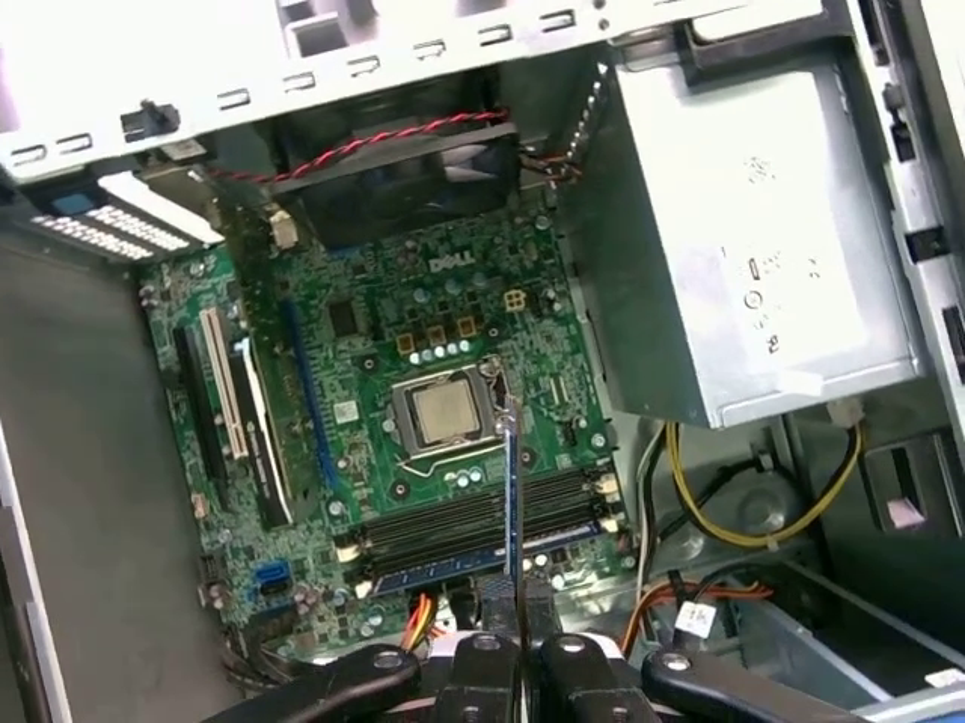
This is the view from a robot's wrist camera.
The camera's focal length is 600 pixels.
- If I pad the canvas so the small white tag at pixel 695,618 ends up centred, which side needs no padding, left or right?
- left
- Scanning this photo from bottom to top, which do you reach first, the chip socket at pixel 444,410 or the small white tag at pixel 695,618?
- the small white tag
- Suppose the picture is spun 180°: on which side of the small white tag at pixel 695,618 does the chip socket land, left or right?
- right
